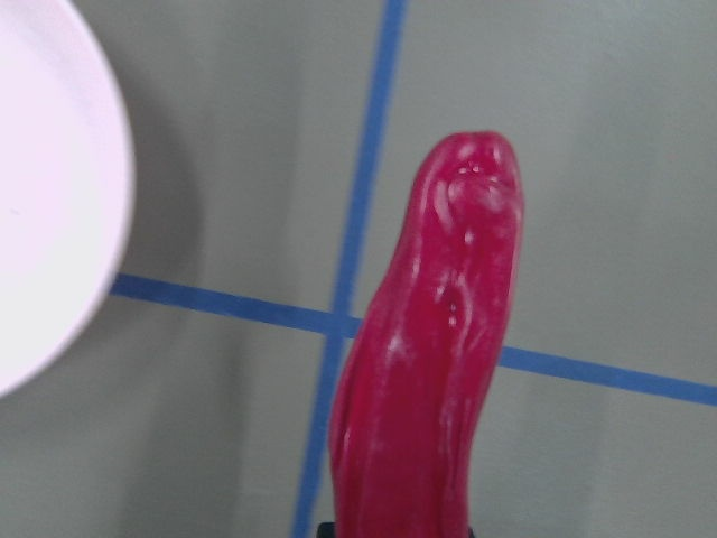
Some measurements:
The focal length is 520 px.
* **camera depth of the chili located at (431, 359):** 12.2 cm
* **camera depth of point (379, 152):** 23.5 cm
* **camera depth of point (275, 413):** 23.7 cm
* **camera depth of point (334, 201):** 23.4 cm
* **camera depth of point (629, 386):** 25.5 cm
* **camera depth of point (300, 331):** 23.6 cm
